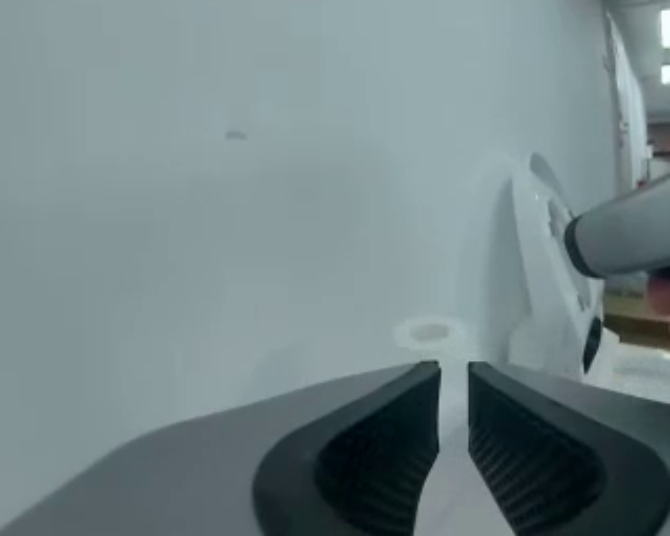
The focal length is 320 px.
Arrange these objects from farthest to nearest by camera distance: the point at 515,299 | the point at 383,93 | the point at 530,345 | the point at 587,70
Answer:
the point at 587,70
the point at 515,299
the point at 530,345
the point at 383,93

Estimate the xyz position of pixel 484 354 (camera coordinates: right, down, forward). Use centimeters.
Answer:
(36.7, 23.7, 75.8)

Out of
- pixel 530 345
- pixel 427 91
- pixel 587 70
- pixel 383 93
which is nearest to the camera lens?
pixel 383 93

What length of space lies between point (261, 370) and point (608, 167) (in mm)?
2433

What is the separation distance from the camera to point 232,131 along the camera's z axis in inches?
14.49

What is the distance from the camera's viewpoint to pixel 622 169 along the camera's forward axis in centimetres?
189.1

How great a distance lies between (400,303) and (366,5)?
1.702 feet

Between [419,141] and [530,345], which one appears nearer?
[419,141]

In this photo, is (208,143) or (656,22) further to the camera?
(656,22)

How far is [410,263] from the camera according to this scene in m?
0.565

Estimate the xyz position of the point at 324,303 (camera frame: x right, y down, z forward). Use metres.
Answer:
(-0.015, 0.051, 0.476)

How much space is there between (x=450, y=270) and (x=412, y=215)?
0.166 metres

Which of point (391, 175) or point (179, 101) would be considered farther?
point (391, 175)

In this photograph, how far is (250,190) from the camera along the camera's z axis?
395 millimetres

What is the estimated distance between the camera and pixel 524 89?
2.447 feet

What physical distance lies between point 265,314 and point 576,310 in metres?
0.583

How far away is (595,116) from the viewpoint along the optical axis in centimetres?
130.9

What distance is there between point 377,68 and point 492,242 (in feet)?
1.669

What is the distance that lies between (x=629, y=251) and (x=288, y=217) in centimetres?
39.3

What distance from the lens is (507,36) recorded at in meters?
0.659

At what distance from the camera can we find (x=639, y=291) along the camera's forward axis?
124.9 cm

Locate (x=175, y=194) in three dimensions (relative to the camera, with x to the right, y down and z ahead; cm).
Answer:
(-17.6, -7.3, 35.0)

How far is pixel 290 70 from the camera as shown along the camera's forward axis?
0.387 m
